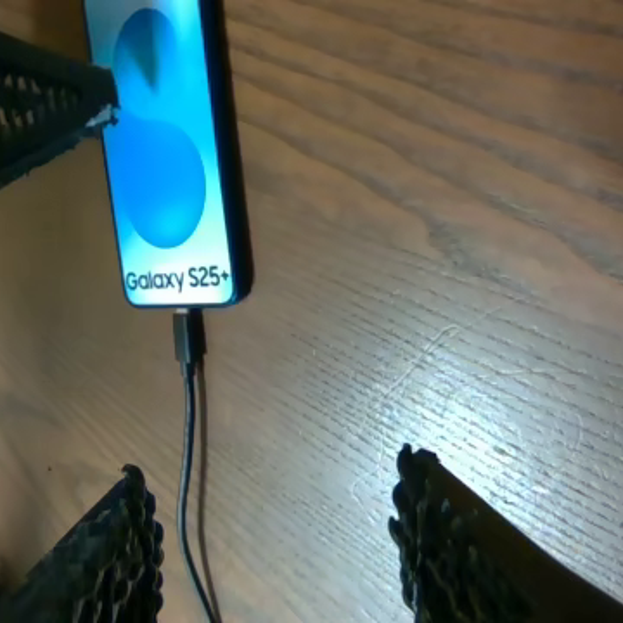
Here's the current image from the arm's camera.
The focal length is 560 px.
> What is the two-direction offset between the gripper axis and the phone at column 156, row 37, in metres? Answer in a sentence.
The horizontal and vertical correction to target the phone is 0.044 m left and 0.077 m up.
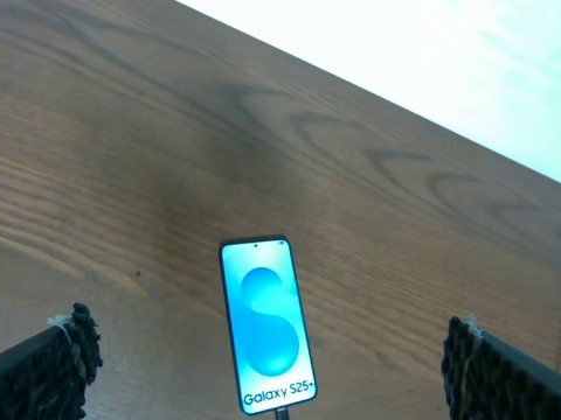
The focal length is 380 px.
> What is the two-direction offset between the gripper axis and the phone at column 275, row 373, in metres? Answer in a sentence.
The horizontal and vertical correction to target the phone is 0.001 m right and 0.219 m down.
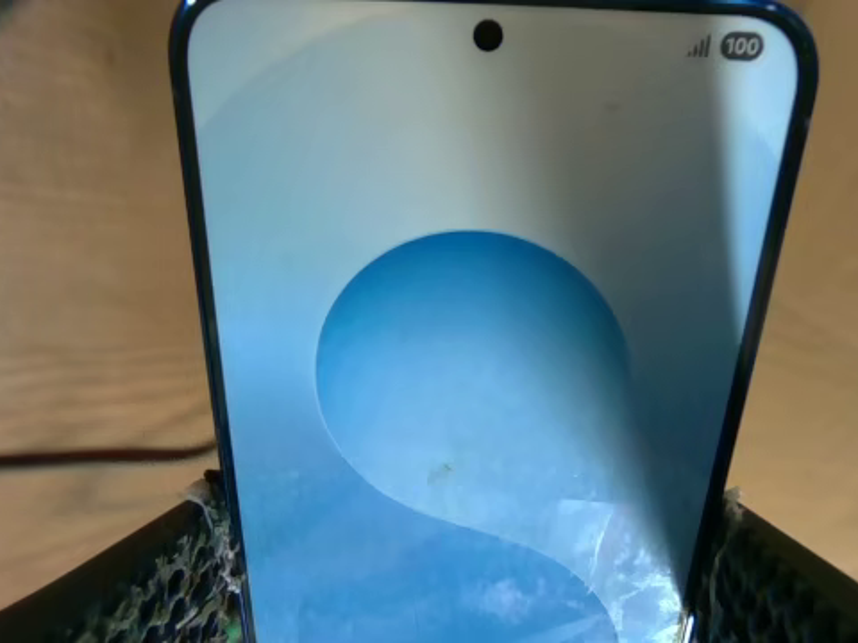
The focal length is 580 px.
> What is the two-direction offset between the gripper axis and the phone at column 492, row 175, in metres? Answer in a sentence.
The horizontal and vertical correction to target the phone is 0.003 m right and 0.056 m up.
